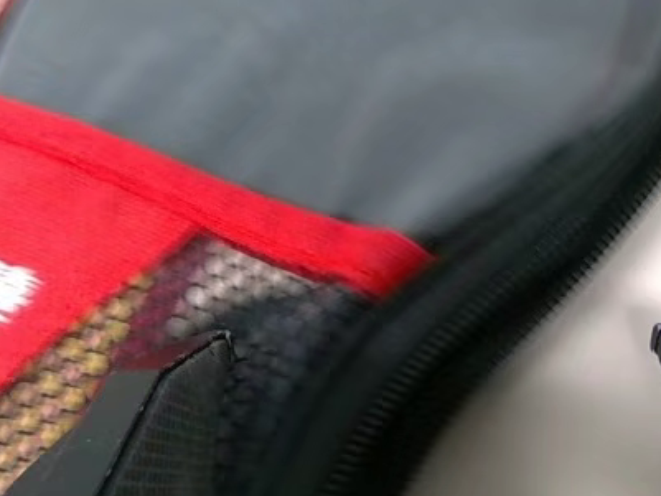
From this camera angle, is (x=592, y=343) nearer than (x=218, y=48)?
Yes

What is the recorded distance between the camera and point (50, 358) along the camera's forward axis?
0.12 m

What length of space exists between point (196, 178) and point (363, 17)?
5.4cm

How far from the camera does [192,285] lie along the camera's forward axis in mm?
120

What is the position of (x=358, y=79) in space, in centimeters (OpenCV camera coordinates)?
(0.6, -3.6, 14.2)

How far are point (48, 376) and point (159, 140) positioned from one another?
0.174ft

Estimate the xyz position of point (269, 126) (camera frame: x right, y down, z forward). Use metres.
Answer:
(-0.012, -0.025, 0.136)

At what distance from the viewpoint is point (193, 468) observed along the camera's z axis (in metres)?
0.08

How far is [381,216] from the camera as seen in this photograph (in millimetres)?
120

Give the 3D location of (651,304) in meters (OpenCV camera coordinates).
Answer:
(0.058, 0.010, 0.113)

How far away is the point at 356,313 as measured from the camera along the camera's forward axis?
0.10 m

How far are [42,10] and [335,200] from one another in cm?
9.6

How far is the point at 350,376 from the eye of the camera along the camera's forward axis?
9.9 cm

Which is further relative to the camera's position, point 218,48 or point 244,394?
point 218,48

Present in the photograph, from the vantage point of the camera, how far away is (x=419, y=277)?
0.11 metres

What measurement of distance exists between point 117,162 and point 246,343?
5.4 centimetres

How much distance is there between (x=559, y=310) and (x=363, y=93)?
0.201 ft

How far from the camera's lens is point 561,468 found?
10.3cm

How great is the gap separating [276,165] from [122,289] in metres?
0.04

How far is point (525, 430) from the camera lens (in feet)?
0.35
